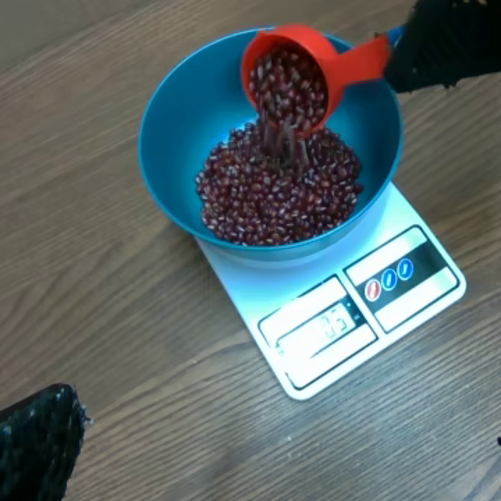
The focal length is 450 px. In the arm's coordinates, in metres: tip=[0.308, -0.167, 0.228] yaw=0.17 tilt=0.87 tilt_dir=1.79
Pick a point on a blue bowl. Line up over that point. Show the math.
Blue bowl: pixel (169, 139)
Going straight down, the gripper lands at: (320, 438)
Offset right in the picture ≈ -0.102 m
Offset up in the picture ≈ 0.190 m
Picture right, in the arm's axes = (cos(yaw), sin(yaw)) = (cos(0.17), sin(0.17)) = (0.986, 0.169)
Picture up, in the arm's axes = (-sin(yaw), cos(yaw)) = (-0.169, 0.986)
Move = offset right × picture right + offset up × picture up = -0.102 × (0.986, 0.169) + 0.190 × (-0.169, 0.986) = (-0.133, 0.170) m
New position = tip + move = (0.308, -0.167) + (-0.133, 0.170) = (0.175, 0.003) m
Length of the move = √((-0.133)² + 0.170²) = 0.216 m
Lined up to begin with (within 0.02 m)? 0.216 ≥ 0.02, so no
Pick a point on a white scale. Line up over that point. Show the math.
White scale: pixel (363, 301)
Going straight down, the gripper lands at: (320, 438)
Offset right in the picture ≈ 0.032 m
Offset up in the picture ≈ 0.091 m
Picture right, in the arm's axes = (cos(yaw), sin(yaw)) = (cos(0.17), sin(0.17)) = (0.986, 0.169)
Picture up, in the arm's axes = (-sin(yaw), cos(yaw)) = (-0.169, 0.986)
Move = offset right × picture right + offset up × picture up = 0.032 × (0.986, 0.169) + 0.091 × (-0.169, 0.986) = (0.016, 0.095) m
New position = tip + move = (0.308, -0.167) + (0.016, 0.095) = (0.324, -0.072) m
Length of the move = √(0.016² + 0.095²) = 0.096 m
Lined up to begin with (within 0.02 m)? 0.096 ≥ 0.02, so no
